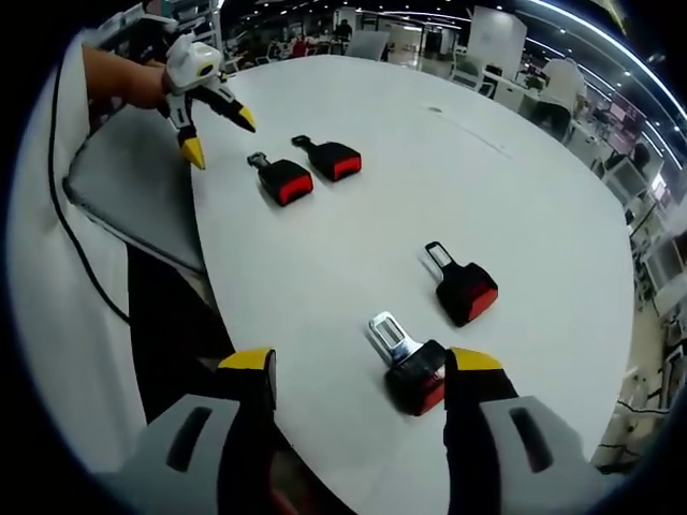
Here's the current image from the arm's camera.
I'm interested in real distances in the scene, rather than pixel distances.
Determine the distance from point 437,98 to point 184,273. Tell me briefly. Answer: About 34.9 inches, straight-line.
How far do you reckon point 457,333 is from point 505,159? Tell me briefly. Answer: Somewhere around 18.8 inches.
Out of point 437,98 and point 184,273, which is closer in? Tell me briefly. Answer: Should be point 184,273.
